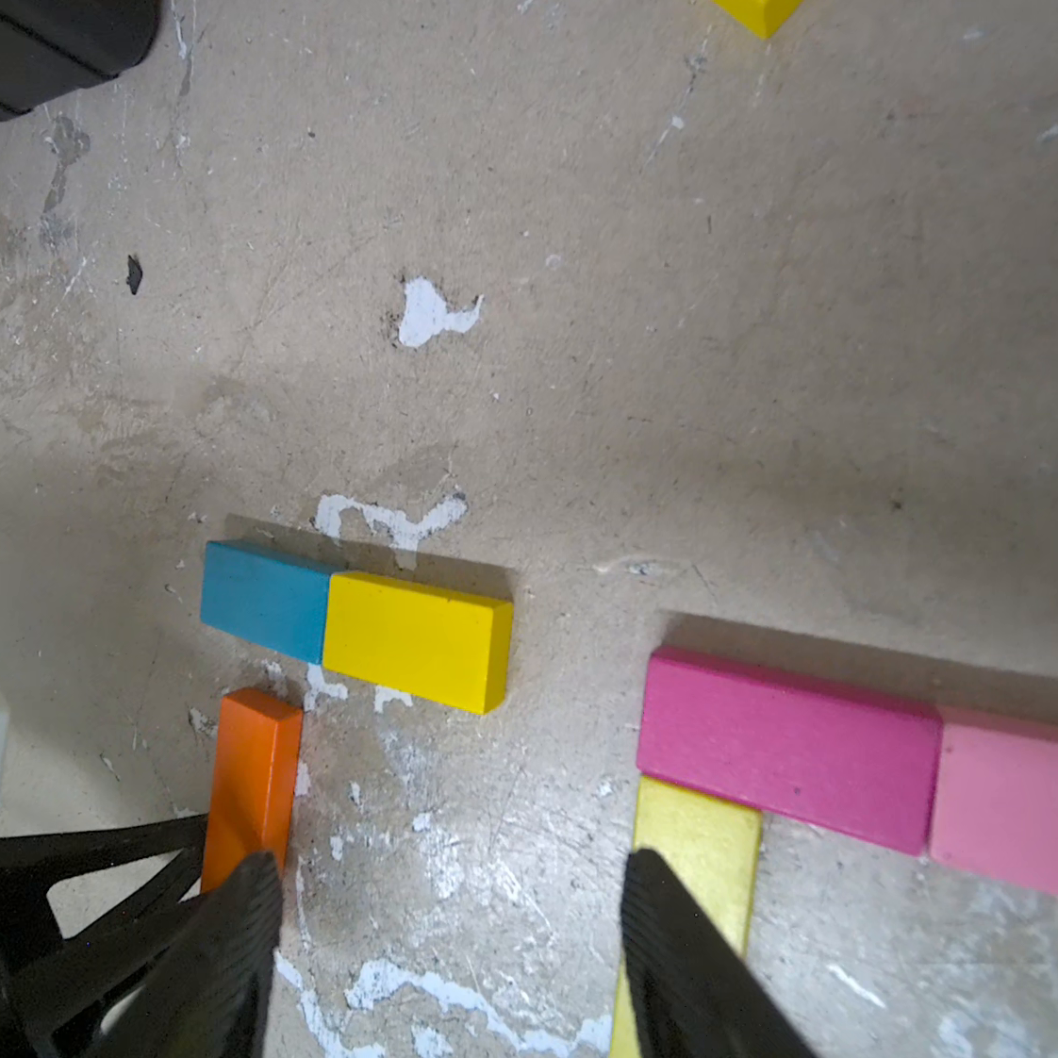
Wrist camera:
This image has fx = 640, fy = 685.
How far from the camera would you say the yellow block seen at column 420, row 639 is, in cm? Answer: 19.4 cm from the camera.
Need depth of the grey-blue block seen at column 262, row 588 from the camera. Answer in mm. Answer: That's 225 mm.
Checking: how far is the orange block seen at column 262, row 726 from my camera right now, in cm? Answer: Maybe 23.0 cm.
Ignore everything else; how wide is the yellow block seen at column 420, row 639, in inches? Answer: 1.3 in or so.
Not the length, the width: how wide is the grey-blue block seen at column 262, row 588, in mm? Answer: It's about 32 mm across.
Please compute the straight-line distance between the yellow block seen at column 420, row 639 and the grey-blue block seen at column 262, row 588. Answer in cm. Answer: Estimated: 6.6 cm.
